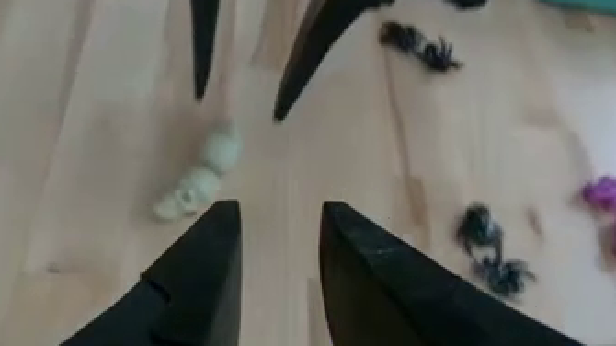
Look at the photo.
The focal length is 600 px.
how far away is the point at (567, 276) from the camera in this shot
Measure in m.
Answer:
0.326m.
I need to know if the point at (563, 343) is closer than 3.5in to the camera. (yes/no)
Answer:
Yes.
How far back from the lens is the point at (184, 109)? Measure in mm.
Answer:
324mm.
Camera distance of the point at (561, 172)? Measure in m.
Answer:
0.366m.
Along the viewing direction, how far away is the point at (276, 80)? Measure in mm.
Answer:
352mm.
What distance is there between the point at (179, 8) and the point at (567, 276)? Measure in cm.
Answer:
26.6cm.
